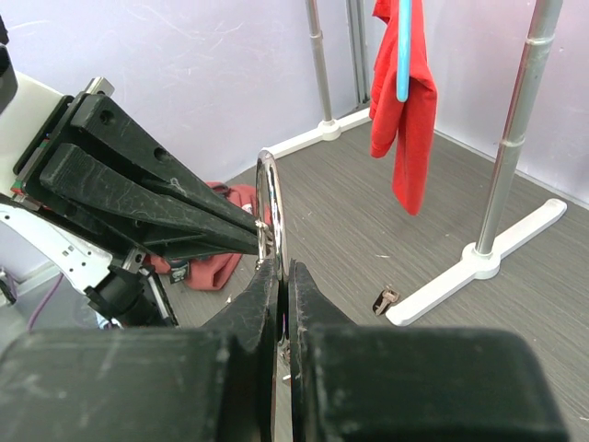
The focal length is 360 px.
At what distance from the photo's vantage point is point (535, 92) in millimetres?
361

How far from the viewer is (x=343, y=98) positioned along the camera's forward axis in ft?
3.379

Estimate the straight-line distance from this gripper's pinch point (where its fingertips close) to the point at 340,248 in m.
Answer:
0.546

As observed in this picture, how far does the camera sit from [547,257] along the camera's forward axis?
579 millimetres

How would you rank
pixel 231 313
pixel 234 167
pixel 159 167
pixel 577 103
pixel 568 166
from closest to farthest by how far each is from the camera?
pixel 231 313, pixel 159 167, pixel 577 103, pixel 568 166, pixel 234 167

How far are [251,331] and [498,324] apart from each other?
1.851 ft

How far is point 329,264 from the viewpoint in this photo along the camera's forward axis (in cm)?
66.8

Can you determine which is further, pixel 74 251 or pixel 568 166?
pixel 568 166

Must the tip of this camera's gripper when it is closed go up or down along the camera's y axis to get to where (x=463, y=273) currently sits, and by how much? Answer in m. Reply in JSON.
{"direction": "down", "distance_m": 0.058}

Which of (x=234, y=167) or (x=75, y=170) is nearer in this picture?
(x=75, y=170)

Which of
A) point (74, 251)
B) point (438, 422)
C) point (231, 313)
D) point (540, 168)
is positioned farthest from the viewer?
point (540, 168)

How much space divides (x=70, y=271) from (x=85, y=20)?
0.450m

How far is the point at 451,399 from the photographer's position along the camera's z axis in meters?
0.031

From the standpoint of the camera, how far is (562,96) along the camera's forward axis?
589 mm

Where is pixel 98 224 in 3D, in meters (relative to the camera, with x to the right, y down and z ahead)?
(-0.106, 0.000, 0.199)

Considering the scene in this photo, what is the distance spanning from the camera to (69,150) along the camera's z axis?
168 millimetres

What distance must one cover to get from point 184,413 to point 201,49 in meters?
0.845

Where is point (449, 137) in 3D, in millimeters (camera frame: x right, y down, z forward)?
(368, -201, 827)

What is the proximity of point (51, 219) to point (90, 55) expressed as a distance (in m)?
0.629

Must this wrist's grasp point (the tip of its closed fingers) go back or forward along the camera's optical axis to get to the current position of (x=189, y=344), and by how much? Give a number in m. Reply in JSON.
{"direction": "back", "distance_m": 0.113}

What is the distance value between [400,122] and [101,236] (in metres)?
0.377

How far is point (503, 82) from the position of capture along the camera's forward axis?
66.3 centimetres

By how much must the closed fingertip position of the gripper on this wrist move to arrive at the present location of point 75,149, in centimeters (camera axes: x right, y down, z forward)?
(-9.9, -5.3, 2.0)

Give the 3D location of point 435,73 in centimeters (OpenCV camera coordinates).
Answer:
(32.1, -33.3, 78.8)

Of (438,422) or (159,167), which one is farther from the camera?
(159,167)

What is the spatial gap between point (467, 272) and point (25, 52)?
83.7 cm

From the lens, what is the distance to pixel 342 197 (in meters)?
0.775
